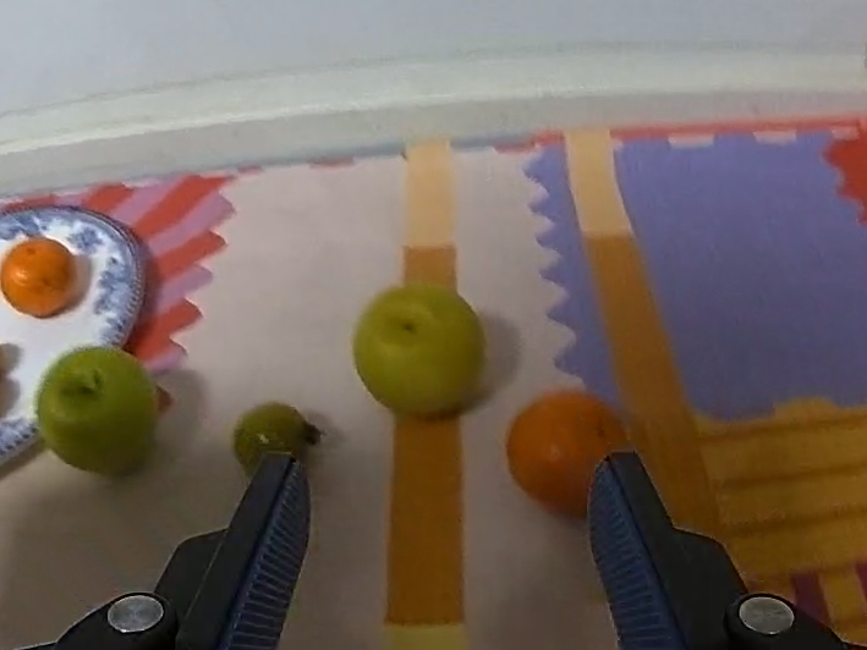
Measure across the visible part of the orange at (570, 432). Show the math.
Real size ≈ 3.8 cm
Edge pixels: (531, 495), (593, 396)
Size in the image = √((593 - 531)² + (495 - 396)²) = 117 px
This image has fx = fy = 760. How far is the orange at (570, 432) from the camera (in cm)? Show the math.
Depth = focal length × real size / size in the image = 760 × 3.8 / 117 = 24.7 cm
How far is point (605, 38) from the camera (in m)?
0.394
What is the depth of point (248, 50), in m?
0.400
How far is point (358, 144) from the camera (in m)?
0.417
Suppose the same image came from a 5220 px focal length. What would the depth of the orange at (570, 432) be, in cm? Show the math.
Depth = focal length × real size / size in the image = 5220 × 3.8 / 117 = 169.5 cm
